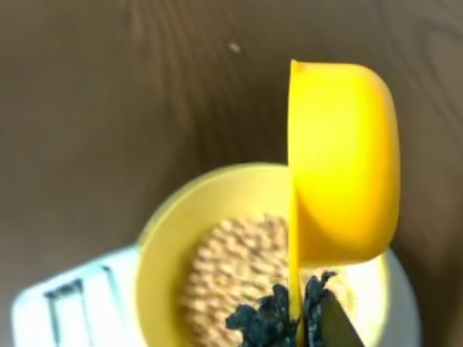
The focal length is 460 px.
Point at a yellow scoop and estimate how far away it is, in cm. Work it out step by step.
Position in the image: (342, 162)
Opposite edges: (293, 189), (398, 189)
Apparent size = 398 - 293 = 105 px
Real size ≈ 2.5 cm
Distance from the camera = focal length · real size / apparent size = 460 · 2.5 / 105 = 11.0 cm
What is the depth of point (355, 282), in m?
0.243
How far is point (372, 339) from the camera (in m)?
0.195
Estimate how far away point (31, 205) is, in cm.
33.0
